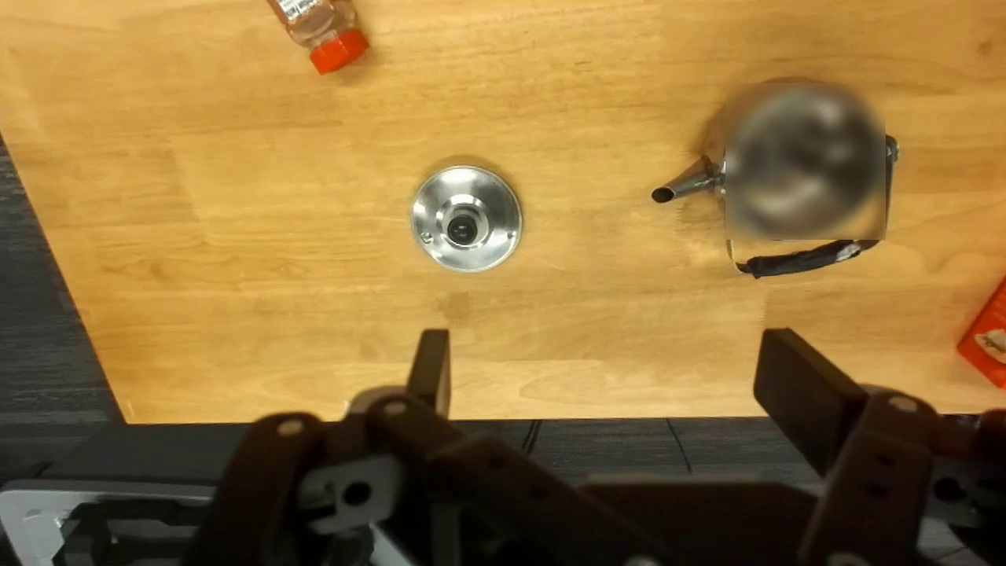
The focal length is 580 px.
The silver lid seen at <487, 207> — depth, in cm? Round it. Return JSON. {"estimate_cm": 48}
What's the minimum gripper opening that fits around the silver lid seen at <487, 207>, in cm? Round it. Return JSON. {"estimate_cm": 10}
